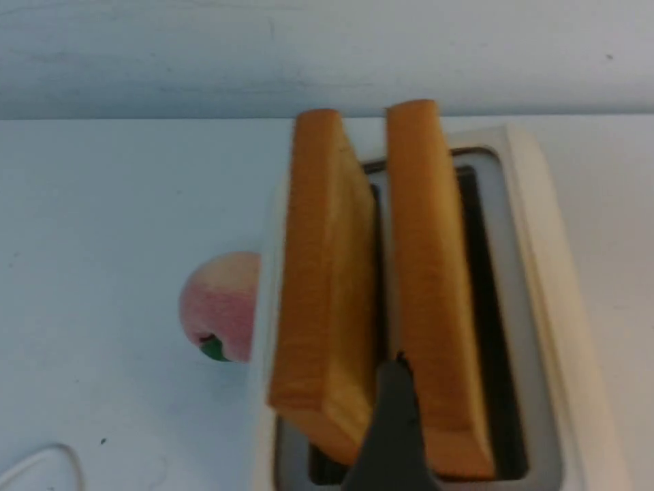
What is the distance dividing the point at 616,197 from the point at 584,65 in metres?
0.104

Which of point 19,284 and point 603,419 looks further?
point 19,284

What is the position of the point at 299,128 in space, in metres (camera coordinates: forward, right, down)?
(0.240, -0.011, -0.045)

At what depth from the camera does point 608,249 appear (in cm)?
40.7

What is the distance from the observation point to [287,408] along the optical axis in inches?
7.24

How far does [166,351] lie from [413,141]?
32.9 cm

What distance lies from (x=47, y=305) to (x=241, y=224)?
0.637 ft

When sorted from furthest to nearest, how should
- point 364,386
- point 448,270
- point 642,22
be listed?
point 642,22, point 364,386, point 448,270

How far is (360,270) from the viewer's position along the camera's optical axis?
0.227m

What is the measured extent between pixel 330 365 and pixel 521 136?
14.3 cm

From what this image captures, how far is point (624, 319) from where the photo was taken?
0.378 metres

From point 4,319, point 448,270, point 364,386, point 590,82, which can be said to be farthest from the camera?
point 4,319

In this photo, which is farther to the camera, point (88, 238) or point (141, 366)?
point (88, 238)

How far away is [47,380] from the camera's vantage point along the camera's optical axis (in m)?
0.502

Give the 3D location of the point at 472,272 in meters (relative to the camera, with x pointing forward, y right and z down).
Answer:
(0.244, 0.057, 0.011)

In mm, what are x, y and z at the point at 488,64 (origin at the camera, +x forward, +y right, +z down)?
(486, 124, -140)

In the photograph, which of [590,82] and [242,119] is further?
[242,119]

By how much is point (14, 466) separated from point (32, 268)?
7.78 inches

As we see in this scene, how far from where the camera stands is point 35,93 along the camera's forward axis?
712 millimetres

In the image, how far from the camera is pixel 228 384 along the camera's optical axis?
0.444m

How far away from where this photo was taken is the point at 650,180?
0.426 meters

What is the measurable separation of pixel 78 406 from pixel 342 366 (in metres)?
0.360

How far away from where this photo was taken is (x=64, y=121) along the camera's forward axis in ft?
2.354
